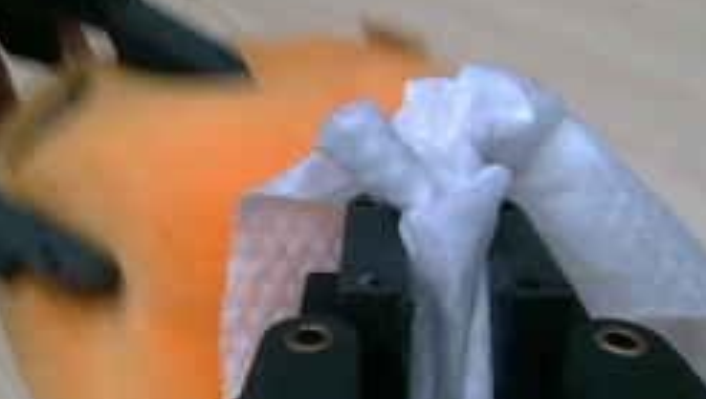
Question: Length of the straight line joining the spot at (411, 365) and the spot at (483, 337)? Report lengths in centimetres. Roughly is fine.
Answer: 1

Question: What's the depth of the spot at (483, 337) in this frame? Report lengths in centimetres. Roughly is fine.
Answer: 8

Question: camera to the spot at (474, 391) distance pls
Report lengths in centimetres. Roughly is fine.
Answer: 8

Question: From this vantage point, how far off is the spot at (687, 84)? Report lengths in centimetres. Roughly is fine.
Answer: 22

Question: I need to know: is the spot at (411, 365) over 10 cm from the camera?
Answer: No

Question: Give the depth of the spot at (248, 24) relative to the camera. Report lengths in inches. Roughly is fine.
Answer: 13

